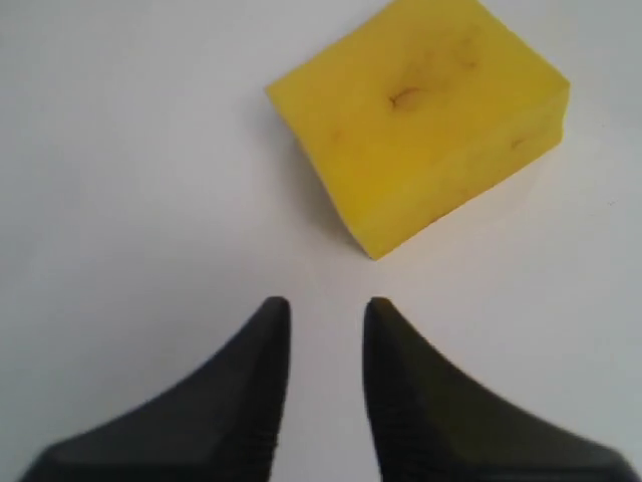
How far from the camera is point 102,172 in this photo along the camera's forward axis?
1.228 feet

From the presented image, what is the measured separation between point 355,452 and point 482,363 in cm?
7.8

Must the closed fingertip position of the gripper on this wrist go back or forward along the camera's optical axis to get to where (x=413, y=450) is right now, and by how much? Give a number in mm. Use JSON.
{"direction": "back", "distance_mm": 51}

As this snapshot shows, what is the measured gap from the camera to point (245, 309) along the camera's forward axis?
29.8cm

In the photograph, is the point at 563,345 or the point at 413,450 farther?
the point at 563,345

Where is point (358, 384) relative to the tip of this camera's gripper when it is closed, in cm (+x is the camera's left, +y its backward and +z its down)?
(-1.9, -14.3, 5.3)

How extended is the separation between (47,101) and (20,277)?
0.155 meters

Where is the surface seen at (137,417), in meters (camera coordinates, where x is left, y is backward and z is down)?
(0.024, -0.065, 0.026)

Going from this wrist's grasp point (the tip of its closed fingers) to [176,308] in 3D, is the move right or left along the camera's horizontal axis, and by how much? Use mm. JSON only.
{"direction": "left", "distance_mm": 92}

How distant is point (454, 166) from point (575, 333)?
101mm

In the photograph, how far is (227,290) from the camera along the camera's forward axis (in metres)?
0.307

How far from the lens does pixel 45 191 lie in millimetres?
384

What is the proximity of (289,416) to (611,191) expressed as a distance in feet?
0.685

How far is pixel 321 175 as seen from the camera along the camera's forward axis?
243 millimetres

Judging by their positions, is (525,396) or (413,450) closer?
(413,450)

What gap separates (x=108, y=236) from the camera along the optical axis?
0.350m

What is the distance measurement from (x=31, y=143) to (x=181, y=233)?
0.177 m

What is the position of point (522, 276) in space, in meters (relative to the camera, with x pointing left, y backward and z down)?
(-0.106, -0.260, 0.029)

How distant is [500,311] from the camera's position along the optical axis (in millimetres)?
257

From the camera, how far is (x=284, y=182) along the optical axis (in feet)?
1.064

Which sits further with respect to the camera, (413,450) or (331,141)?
(331,141)

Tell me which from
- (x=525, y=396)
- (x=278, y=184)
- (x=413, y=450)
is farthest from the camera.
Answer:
(x=278, y=184)

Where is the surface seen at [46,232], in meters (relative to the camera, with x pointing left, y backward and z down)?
(0.201, -0.367, 0.009)

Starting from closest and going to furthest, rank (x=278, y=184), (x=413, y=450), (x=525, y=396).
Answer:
(x=413, y=450)
(x=525, y=396)
(x=278, y=184)

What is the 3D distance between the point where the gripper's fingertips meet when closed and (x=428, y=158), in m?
0.136

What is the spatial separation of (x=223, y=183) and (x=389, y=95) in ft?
0.459

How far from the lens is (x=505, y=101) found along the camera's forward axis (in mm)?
230
